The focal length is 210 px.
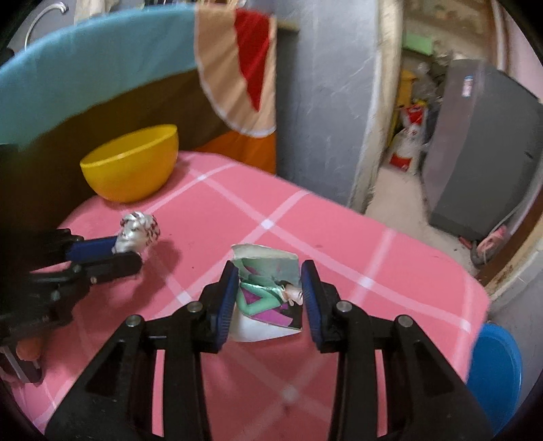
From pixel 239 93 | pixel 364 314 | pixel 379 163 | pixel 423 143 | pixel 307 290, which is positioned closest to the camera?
pixel 364 314

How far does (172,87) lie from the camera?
251mm

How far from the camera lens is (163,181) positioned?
228 millimetres

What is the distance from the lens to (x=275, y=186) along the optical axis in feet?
0.783

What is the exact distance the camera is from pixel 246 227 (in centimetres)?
19.6

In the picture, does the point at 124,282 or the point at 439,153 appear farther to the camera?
the point at 439,153

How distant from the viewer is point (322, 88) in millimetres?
453

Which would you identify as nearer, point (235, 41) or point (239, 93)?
point (235, 41)

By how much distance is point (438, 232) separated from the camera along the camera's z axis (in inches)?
30.90

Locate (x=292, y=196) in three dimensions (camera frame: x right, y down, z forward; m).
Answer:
(0.027, -0.022, 0.226)

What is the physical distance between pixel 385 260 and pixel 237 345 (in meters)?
0.139

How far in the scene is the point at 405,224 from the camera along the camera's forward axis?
843mm

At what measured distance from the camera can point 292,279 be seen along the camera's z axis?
0.387 ft

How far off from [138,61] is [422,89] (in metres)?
1.483

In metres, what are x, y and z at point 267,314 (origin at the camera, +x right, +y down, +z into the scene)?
(0.000, 0.054, 0.106)

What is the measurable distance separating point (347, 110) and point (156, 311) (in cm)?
55.5

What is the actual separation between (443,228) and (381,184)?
17.88 inches
